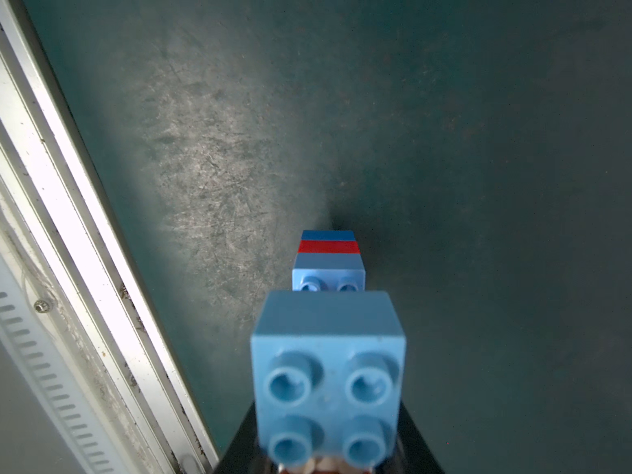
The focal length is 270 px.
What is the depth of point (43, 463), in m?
0.28
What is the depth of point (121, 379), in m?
0.25
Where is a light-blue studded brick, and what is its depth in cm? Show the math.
Position in the image: (329, 343)
Opposite edges: (253, 379), (401, 380)
Size in the image = √((401 − 253)² + (380 − 379)²) = 148 px
Physical size ≈ 3.1 cm
Depth = focal length × physical size / size in the image = 270 × 3.1 / 148 = 5.7 cm
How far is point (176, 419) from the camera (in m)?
0.26
